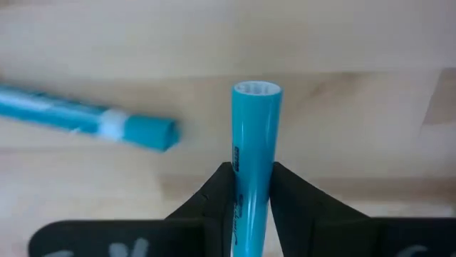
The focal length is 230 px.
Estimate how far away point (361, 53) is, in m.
0.107
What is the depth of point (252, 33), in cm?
10.8
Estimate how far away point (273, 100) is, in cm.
7.7
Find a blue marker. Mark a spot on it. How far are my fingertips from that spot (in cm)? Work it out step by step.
Where the fingertips would meet: pixel (251, 169), depth ≈ 10.9 cm
Blue marker: pixel (257, 95), depth ≈ 7.5 cm
Ahead = object depth − fingertip depth = 7.5 − 10.9 = -3.4 cm
Right of the fingertips ≈ -0.1 cm
Down from the fingertips ≈ -3.0 cm
Total distance = √(ahead² + right² + down²) = √((-3.4)² + (-0.1)² + (-3.0)²) = 4.5 cm
